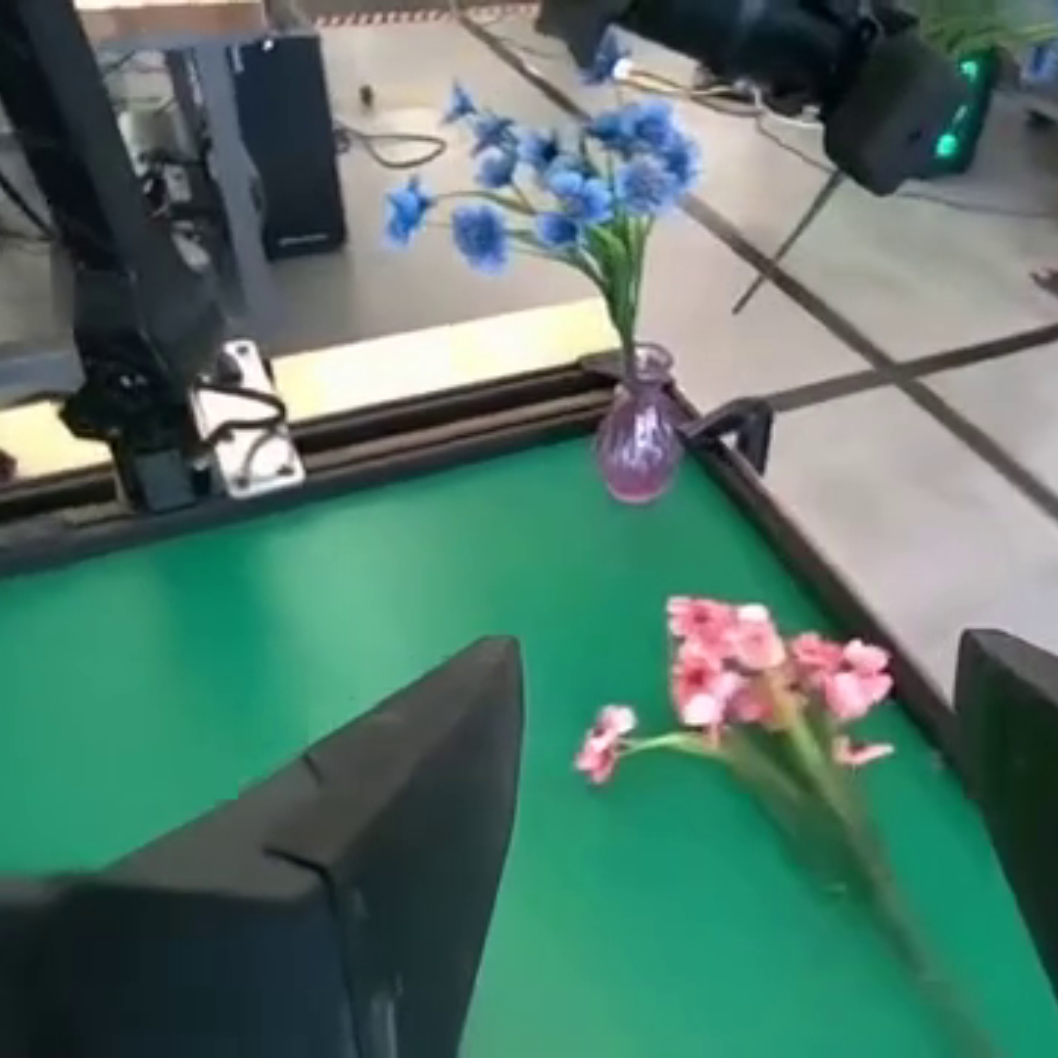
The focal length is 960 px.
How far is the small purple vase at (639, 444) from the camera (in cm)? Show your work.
Physical span ≈ 10.3 cm
Opposite edges: (620, 497), (671, 359)
Apparent span = sqrt((671 - 620)^2 + (497 - 359)^2) = 147 px
Distance from the camera = focal length * physical span / apparent span = 960 * 10.3 / 147 = 67.3 cm
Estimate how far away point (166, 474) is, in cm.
61.7
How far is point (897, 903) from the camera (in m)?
0.47
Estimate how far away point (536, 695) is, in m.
0.56
